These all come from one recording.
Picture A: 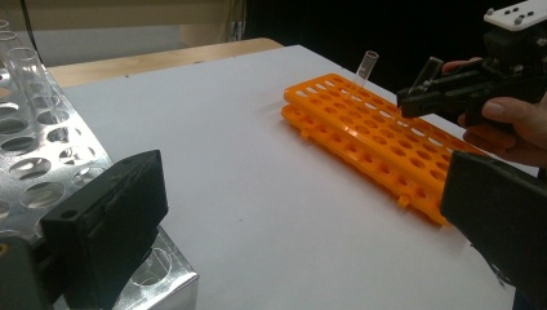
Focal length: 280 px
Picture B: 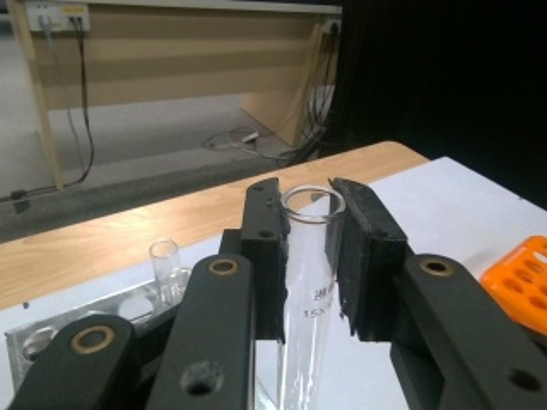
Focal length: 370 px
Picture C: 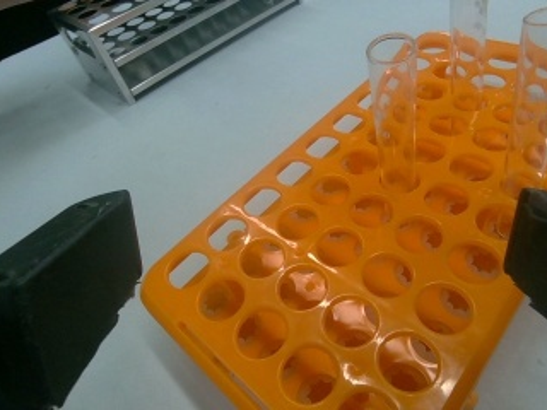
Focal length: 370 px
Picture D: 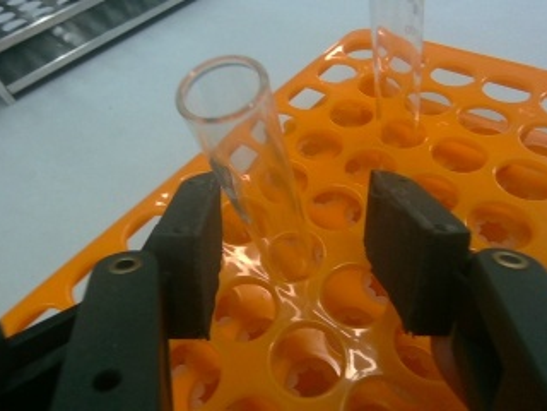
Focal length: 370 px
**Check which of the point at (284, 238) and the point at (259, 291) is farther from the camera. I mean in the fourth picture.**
point at (259, 291)

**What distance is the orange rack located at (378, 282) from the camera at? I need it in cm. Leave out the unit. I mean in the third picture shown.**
13.9

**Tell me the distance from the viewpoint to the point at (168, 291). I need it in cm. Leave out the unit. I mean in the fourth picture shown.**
7.2

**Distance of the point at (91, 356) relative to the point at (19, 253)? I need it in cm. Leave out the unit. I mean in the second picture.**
36.3

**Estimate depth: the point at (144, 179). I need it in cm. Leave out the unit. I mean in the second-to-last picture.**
28.4

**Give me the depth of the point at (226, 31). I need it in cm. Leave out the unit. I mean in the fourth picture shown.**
31.8

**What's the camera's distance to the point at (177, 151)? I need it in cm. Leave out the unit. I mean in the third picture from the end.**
184.8

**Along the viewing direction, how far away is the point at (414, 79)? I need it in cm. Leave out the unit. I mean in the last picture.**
12.5

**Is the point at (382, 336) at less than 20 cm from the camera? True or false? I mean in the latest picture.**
True.

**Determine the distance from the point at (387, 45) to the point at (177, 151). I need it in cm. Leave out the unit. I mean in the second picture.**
107.0

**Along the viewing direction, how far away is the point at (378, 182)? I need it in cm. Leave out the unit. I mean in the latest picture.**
9.0

